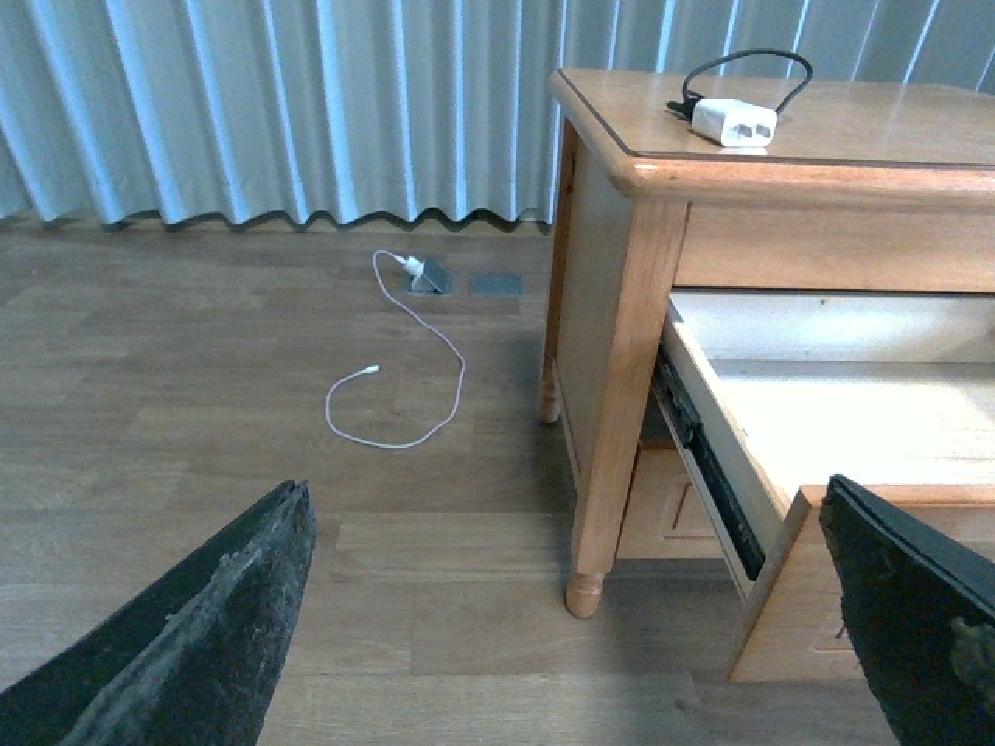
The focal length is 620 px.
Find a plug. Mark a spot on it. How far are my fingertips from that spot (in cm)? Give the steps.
Where the fingertips would meet: pixel (551, 512), depth ≈ 10.2 cm
Plug: pixel (734, 123), depth ≈ 40.6 cm
Forward = object depth - fingertip depth = 40.6 - 10.2 = 30.4 cm
Right of the fingertips ≈ 14.8 cm
Down from the fingertips ≈ -19.1 cm
Total distance = √(forward² + right² + down²) = √(30.4² + 14.8² + (-19.1)²) = 38.8 cm
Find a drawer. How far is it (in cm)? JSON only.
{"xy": [896, 428], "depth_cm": 50.2}
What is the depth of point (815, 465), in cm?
45.9
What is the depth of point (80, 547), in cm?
78.3
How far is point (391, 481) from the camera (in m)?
0.898
